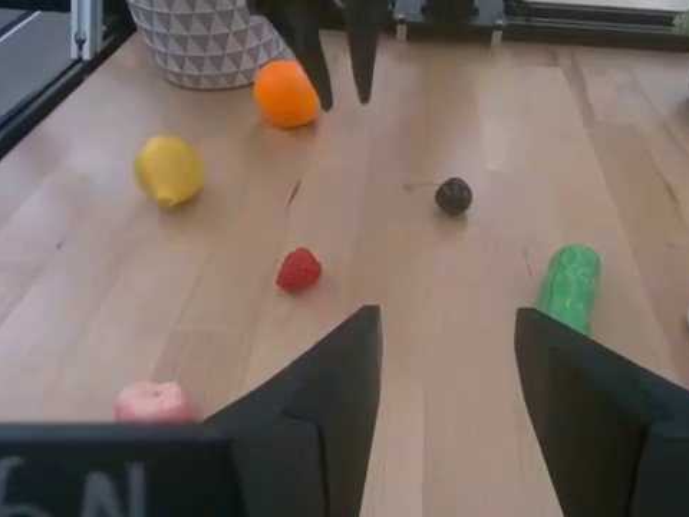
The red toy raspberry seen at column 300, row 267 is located 18 centimetres from the end effector's fingertips.
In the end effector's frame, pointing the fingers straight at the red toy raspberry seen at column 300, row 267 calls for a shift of 7 centimetres left and 5 centimetres down.
